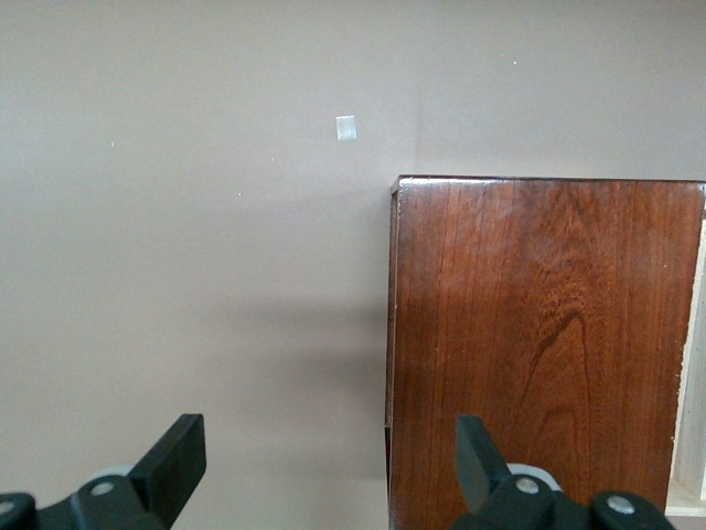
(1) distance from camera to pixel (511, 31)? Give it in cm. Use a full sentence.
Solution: Relative to the camera, pixel (511, 31) sits at a depth of 53.4 centimetres.
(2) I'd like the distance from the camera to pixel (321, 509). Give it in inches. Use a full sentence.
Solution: The estimated depth of pixel (321, 509) from the camera is 25.0 inches.
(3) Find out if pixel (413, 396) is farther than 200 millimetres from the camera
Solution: Yes.
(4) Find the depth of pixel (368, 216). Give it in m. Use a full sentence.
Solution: From where the picture was taken, pixel (368, 216) is about 0.573 metres away.
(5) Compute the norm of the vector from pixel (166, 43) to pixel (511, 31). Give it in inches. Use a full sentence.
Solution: The estimated distance from pixel (511, 31) to pixel (166, 43) is 17.4 inches.
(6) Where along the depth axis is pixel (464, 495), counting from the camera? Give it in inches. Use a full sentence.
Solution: Along the camera's viewing axis, pixel (464, 495) is 5.3 inches out.
